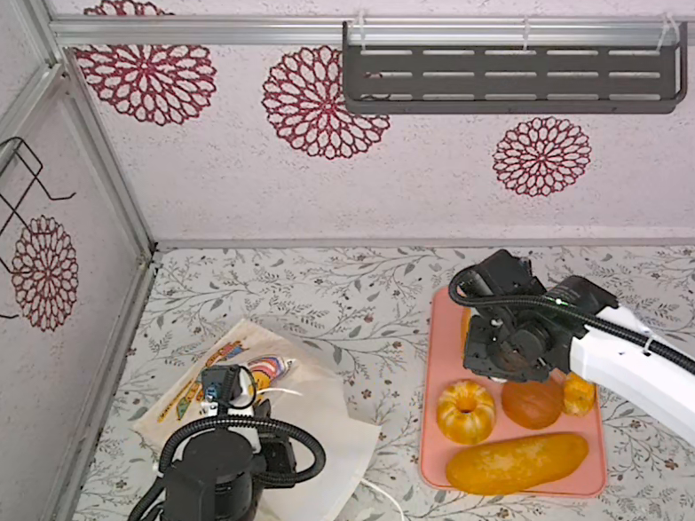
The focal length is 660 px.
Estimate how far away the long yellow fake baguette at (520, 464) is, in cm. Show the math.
Physical size ≈ 20.7 cm
Edge pixels: (449, 481), (590, 446)
Size in the image = √((590 − 449)² + (481 − 446)²) = 145 px
Distance = focal length × physical size / size in the image = 660 × 20.7 / 145 = 94.2 cm
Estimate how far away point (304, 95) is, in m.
1.048
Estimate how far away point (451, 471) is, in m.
0.898
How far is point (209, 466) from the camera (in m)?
0.538
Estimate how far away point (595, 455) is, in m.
0.958
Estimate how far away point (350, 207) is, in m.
1.223
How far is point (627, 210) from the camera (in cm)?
124.7
